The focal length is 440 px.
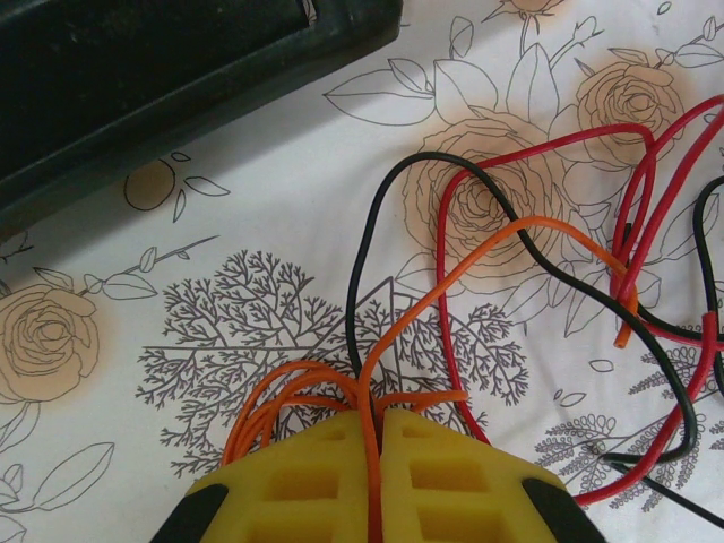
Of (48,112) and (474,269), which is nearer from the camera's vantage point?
(48,112)

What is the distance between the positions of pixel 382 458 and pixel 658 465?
0.071 meters

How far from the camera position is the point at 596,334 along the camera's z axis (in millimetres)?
101

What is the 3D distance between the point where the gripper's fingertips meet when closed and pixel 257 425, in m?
0.025

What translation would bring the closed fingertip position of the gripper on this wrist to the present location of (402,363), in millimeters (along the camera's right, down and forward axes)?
(6, -14, 5)

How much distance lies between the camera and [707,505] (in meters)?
0.098

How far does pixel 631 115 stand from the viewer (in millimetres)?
105

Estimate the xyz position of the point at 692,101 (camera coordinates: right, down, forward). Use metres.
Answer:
(0.079, -0.041, 0.106)

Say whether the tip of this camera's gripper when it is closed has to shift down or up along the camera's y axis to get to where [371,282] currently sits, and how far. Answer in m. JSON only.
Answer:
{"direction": "up", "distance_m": 0.032}

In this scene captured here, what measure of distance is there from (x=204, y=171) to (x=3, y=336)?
58mm

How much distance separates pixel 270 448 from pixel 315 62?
0.213 feet

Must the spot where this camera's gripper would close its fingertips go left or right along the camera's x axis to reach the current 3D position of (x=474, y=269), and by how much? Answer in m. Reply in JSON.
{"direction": "right", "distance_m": 0.023}

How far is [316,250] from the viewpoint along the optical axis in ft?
0.330

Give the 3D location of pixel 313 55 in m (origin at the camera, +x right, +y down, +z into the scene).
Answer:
(-0.008, -0.034, 0.069)

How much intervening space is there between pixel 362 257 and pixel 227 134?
0.042 meters

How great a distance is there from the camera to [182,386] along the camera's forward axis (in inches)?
3.84

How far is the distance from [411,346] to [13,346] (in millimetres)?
89

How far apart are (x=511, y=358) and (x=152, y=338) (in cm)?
8.1

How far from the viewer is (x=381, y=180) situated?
4.02 inches

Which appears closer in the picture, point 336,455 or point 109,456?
point 336,455

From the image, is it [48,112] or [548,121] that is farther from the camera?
[548,121]

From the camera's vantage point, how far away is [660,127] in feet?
0.344

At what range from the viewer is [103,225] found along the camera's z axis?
3.92 inches

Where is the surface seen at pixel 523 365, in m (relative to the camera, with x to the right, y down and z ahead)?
(0.036, 0.021, 0.100)

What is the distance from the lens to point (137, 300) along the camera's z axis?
0.323ft
